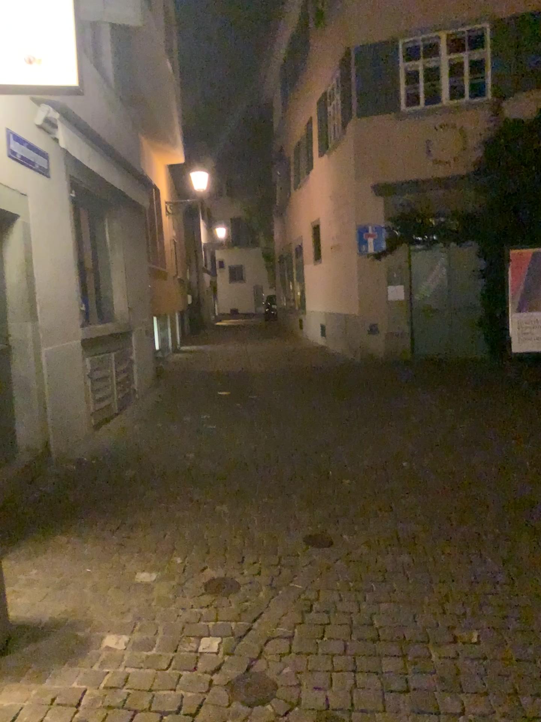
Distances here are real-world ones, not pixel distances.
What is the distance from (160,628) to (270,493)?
1838 mm

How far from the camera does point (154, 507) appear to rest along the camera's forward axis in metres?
4.11

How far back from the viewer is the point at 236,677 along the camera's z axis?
7.72ft

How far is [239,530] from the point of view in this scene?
148 inches

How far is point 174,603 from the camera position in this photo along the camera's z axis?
9.45 ft

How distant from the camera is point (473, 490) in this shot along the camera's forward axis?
14.6 feet

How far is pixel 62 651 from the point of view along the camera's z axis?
98.3 inches

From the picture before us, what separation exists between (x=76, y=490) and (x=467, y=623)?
2895 mm

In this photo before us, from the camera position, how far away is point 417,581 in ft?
10.2

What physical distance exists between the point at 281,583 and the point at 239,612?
13.6 inches

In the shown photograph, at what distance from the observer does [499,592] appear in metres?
2.99

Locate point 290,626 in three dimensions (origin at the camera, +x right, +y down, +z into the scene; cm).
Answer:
(9, 123, 270)

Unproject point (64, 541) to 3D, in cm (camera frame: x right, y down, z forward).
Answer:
(-121, 111, 355)

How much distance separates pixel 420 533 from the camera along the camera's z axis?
3.72 metres

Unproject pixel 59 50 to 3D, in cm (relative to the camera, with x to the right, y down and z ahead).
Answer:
(-125, -179, 356)
